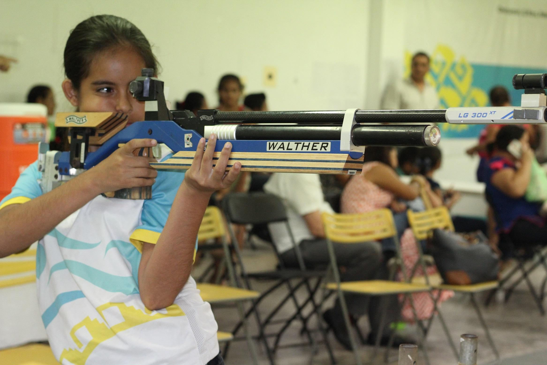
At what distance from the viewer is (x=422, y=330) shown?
370cm

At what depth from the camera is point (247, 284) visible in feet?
10.7

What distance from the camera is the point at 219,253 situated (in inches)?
165

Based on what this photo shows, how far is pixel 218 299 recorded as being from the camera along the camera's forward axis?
2.65 meters

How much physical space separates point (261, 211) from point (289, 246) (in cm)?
34

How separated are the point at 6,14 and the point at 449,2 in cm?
542

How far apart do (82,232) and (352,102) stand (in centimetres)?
650

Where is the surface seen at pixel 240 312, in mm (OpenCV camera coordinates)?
(-156, 619, 2842)

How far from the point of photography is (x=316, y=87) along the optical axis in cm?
700

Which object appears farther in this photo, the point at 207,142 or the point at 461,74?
the point at 461,74

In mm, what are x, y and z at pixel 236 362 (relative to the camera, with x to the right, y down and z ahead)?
(-201, 980, 3258)

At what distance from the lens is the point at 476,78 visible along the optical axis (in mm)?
8062

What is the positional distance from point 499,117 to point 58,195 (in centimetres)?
75

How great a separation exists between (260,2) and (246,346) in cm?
409

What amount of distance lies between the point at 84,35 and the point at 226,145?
445 mm

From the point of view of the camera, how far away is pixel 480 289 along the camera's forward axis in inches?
134

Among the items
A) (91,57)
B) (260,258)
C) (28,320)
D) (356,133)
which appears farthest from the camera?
(260,258)

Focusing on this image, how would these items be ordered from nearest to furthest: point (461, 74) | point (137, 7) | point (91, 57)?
point (91, 57) < point (137, 7) < point (461, 74)

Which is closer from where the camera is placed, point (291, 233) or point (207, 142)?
point (207, 142)

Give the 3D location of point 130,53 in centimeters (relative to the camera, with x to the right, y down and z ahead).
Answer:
(-28, -25, 115)

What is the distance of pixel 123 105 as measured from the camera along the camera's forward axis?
3.74 feet

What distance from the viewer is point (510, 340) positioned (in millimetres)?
3771
